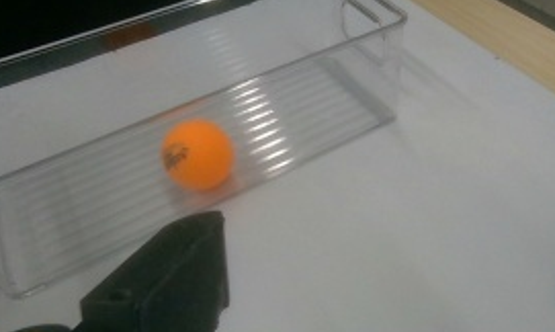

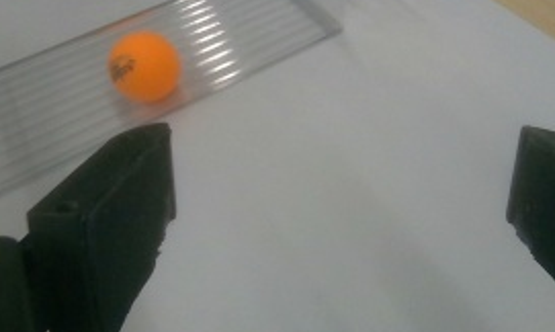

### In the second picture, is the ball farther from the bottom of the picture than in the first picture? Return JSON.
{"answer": "yes"}

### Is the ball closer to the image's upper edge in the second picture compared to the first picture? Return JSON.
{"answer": "yes"}

